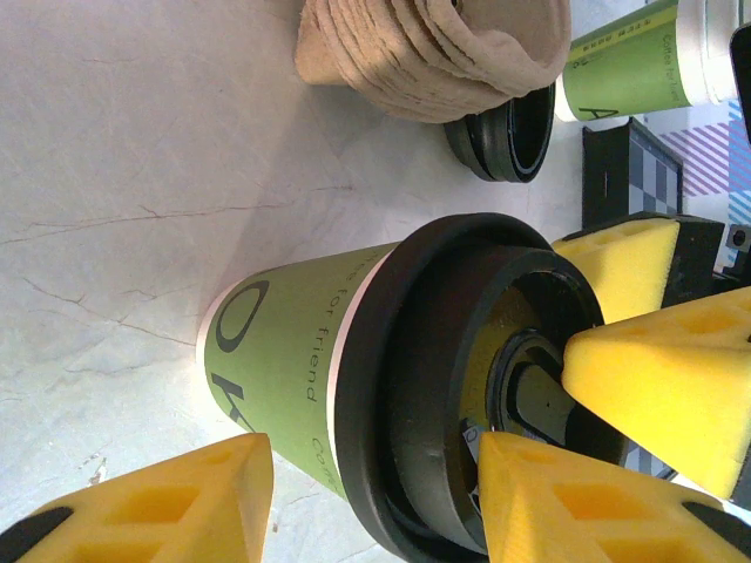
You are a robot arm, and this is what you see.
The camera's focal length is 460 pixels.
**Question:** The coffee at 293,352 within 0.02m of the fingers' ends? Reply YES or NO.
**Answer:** NO

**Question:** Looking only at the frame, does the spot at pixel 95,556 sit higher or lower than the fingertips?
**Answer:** lower

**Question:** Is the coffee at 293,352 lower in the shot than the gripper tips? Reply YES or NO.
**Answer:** NO

